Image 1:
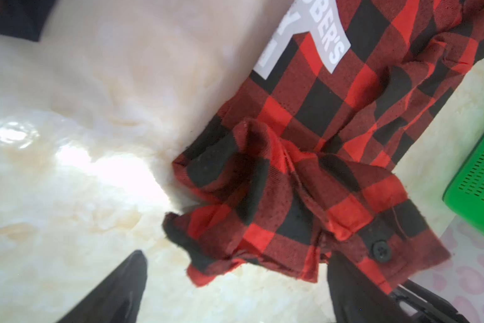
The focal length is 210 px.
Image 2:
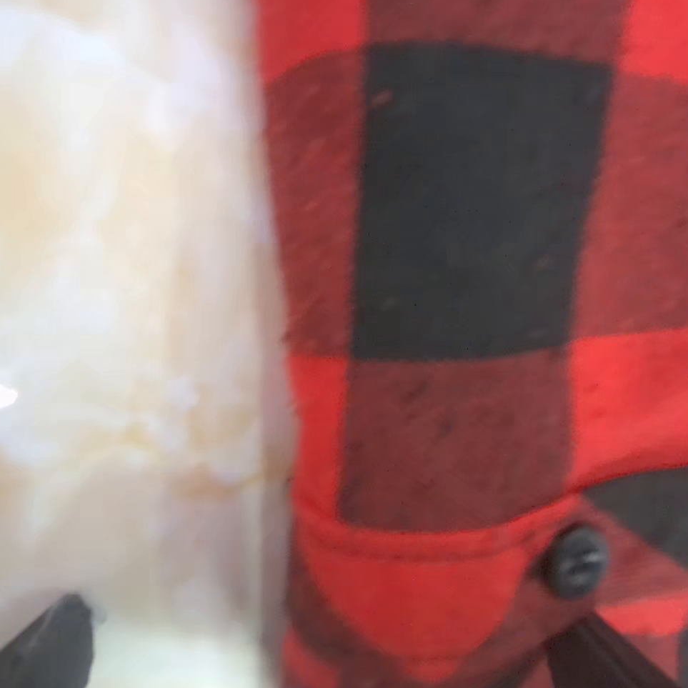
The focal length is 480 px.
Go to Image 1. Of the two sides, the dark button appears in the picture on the right.
